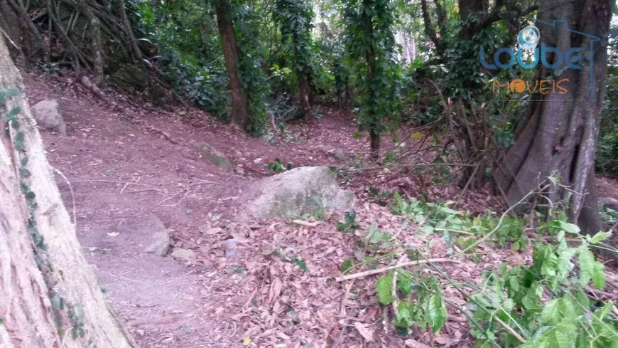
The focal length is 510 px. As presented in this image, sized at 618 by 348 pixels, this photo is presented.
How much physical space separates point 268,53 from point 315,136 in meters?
2.60

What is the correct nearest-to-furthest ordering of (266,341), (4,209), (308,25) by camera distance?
(4,209)
(266,341)
(308,25)

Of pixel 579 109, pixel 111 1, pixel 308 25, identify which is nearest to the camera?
pixel 579 109

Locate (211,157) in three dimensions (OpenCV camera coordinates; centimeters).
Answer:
(-137, -23, 716)

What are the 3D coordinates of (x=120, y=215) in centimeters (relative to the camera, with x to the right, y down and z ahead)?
(-171, 37, 463)

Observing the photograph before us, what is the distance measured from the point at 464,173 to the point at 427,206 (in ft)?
4.12

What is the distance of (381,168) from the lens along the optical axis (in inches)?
250

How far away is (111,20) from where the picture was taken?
9578mm

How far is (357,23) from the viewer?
8.16m

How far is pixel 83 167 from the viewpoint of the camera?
5.50 m

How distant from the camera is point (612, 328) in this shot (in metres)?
2.42

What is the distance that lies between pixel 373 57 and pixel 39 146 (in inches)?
271

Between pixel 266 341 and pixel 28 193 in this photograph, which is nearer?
pixel 28 193

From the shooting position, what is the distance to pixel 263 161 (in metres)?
8.45

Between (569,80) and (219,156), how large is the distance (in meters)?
4.58

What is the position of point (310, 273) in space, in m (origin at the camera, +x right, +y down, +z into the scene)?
(0.01, 0.76, 3.90)

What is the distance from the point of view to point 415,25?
14.6 meters

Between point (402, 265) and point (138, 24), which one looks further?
point (138, 24)

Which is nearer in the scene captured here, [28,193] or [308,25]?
[28,193]

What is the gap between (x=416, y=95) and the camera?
1211 centimetres

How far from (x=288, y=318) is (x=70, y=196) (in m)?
2.54

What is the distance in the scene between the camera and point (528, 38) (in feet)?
22.4

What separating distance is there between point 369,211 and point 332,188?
43cm
